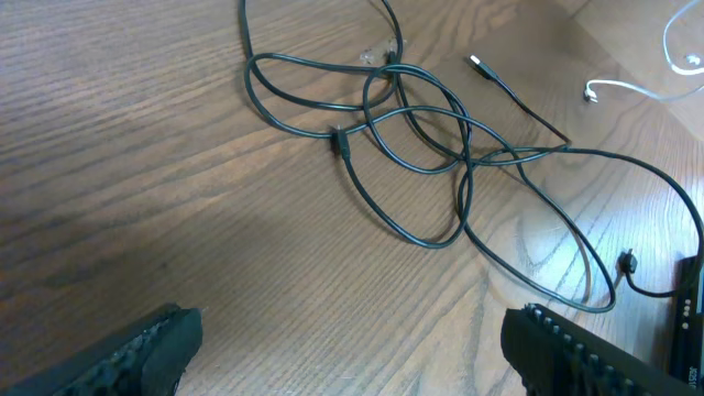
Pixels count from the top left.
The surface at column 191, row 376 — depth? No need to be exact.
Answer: 19 cm.
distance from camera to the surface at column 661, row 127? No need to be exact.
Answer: 62 cm.
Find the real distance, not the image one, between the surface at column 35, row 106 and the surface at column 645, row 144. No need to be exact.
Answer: 74 cm.
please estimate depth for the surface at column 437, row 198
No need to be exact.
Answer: 32 cm.
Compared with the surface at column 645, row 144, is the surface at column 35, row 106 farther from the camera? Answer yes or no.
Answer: No.
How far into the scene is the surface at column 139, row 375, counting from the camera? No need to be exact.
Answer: 7 cm.
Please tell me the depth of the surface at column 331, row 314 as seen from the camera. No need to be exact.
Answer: 24 cm.
